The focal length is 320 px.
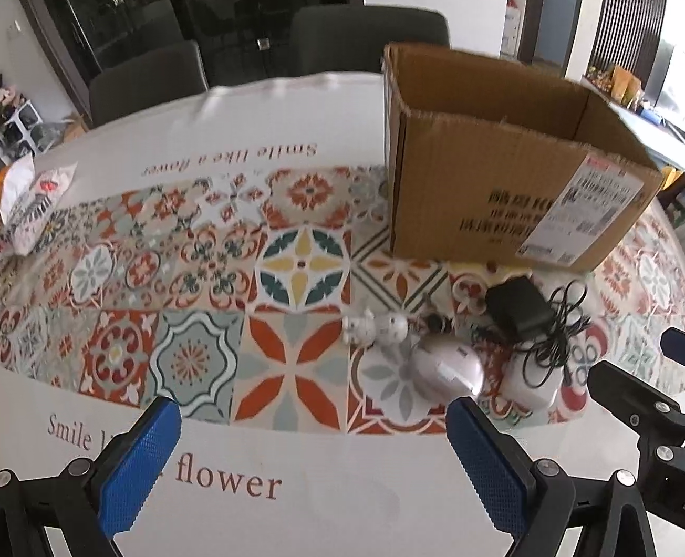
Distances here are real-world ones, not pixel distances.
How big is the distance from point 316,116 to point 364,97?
3.86 inches

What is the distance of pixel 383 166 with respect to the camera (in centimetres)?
36.9

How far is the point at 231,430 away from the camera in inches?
8.73

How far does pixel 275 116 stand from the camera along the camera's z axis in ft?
1.479

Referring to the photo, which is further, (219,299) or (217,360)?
(219,299)

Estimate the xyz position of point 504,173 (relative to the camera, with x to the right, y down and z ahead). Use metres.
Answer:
(0.110, -0.072, 0.192)

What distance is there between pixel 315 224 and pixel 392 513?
27.1 cm

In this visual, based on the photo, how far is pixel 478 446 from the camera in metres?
0.083

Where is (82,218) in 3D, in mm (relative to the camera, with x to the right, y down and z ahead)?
(-397, -105, 375)

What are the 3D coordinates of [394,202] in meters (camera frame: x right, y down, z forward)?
(0.040, -0.058, 0.237)

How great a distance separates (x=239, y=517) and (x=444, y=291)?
0.831 feet

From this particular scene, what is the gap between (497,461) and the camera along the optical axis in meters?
0.071

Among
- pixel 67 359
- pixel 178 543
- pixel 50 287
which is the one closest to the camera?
pixel 178 543

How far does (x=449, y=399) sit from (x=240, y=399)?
0.160 m

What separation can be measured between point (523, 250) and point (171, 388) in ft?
1.104

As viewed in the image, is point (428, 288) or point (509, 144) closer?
point (509, 144)

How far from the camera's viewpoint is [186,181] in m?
0.384

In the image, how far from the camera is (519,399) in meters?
0.208

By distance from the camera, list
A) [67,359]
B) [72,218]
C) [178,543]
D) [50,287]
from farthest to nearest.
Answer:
[72,218]
[50,287]
[67,359]
[178,543]

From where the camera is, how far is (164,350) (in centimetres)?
25.9

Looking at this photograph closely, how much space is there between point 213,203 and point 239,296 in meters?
0.139

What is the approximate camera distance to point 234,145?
1.365 feet

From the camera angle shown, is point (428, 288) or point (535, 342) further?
point (428, 288)
